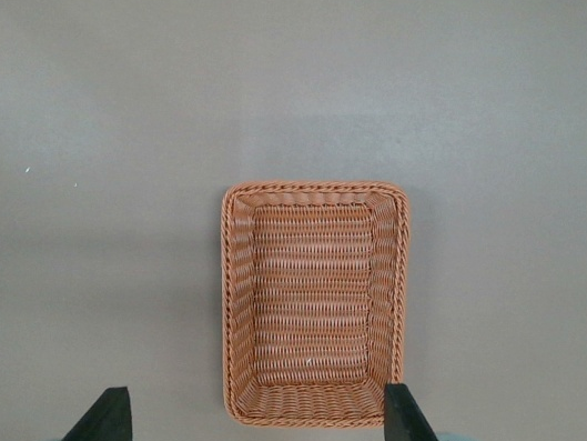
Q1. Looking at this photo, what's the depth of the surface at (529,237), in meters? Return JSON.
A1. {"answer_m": 0.611}

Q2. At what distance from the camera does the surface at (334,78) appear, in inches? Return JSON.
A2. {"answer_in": 23.4}

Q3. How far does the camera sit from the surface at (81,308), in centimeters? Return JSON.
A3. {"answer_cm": 62.8}

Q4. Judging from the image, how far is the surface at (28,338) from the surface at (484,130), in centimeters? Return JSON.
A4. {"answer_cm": 73.1}

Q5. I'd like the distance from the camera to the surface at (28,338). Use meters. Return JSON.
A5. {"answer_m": 0.633}

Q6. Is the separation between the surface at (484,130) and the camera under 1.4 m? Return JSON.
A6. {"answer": true}

